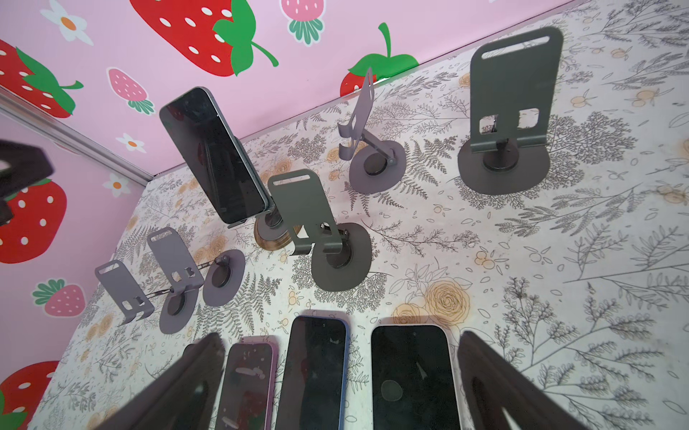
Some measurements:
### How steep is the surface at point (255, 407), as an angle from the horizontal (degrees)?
2 deg.

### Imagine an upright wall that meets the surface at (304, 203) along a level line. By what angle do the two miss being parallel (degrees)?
26 deg.

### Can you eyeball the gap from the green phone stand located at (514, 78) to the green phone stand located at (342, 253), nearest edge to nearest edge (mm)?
123 millimetres.

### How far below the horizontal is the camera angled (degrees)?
52 deg.

